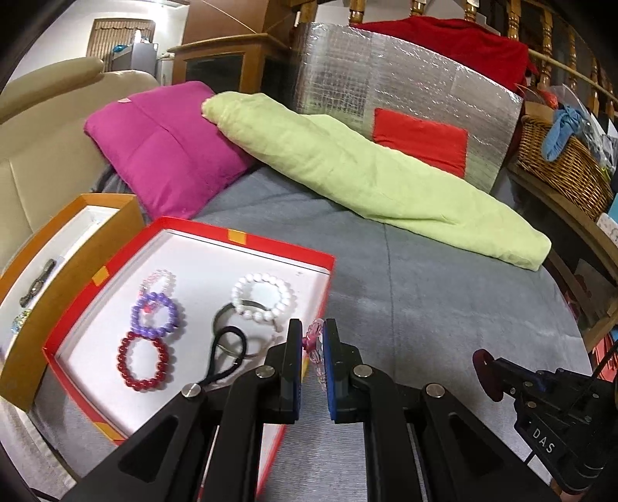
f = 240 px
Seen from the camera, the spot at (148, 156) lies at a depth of 0.31 meters.
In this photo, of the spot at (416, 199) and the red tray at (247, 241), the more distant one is the spot at (416, 199).
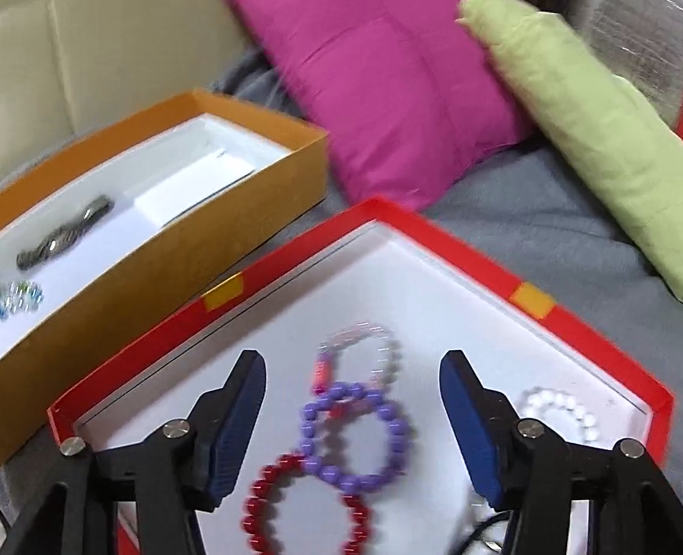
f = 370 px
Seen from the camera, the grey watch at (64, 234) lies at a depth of 0.24 meters.
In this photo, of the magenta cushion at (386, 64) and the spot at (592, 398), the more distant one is the magenta cushion at (386, 64).
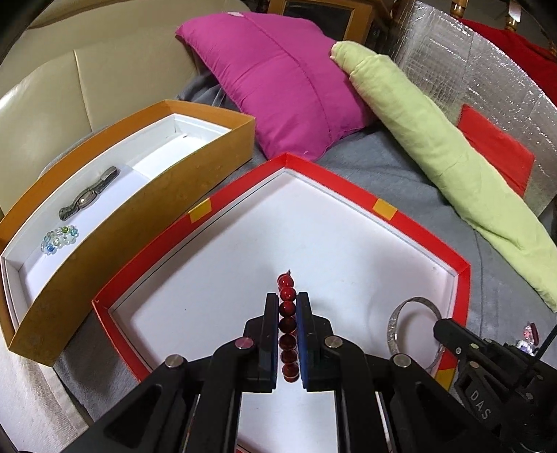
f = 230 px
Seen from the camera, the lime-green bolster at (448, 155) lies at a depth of 0.29 meters.
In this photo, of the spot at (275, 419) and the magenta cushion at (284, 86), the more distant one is the magenta cushion at (284, 86).
